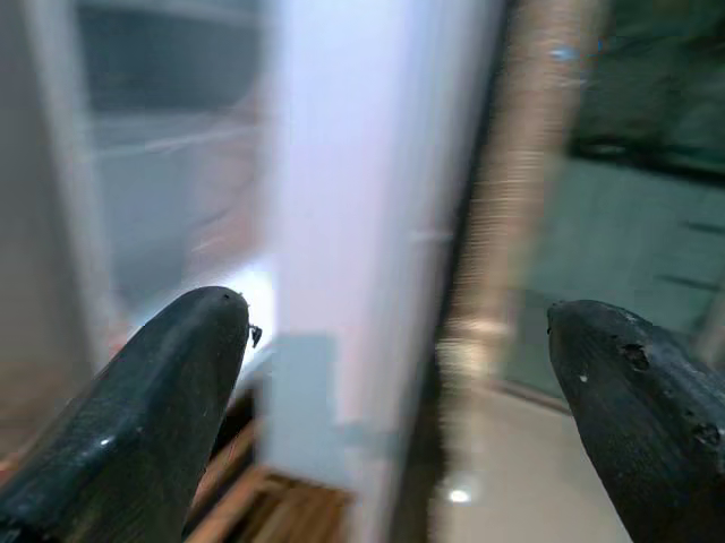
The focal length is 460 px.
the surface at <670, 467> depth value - 6.5 cm
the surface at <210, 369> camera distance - 7.9 cm
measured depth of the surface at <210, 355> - 7.9 cm
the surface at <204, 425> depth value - 7.6 cm
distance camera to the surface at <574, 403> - 8.8 cm
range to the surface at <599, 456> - 8.1 cm
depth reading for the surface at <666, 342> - 7.0 cm
